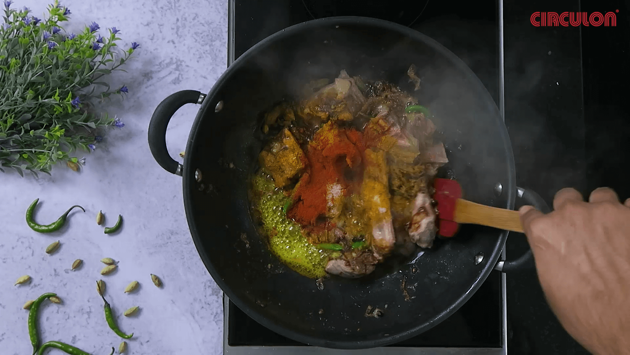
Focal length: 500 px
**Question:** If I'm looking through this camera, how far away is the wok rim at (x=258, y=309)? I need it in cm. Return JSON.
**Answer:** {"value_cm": 51.2}

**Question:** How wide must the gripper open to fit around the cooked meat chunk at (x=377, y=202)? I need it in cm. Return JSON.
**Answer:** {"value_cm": 2.8}

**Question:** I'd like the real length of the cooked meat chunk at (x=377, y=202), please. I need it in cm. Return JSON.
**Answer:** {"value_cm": 12.0}

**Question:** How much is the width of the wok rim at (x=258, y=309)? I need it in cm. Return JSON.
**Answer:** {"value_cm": 32.7}

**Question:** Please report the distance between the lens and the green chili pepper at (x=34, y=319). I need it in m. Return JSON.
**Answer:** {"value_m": 0.583}

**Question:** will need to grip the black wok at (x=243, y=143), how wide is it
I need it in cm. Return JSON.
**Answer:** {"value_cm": 36.1}

